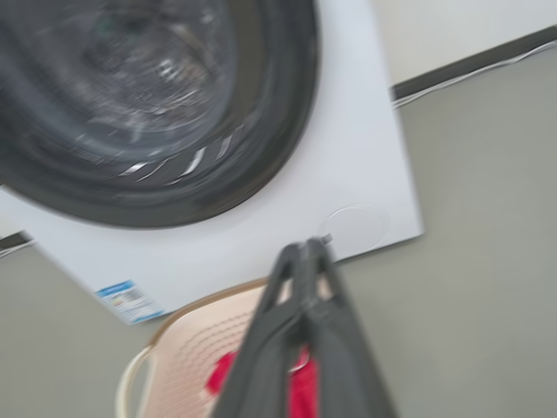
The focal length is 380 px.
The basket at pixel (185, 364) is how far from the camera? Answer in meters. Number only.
0.609
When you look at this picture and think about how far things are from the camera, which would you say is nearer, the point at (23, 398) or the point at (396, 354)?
point at (396, 354)
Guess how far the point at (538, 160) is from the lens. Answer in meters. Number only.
0.745
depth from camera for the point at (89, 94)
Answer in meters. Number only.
0.568
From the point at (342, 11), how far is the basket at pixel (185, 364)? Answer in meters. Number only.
0.560
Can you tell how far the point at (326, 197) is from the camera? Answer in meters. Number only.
0.632
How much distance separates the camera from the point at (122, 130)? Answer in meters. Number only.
0.586
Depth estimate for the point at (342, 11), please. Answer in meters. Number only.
0.455
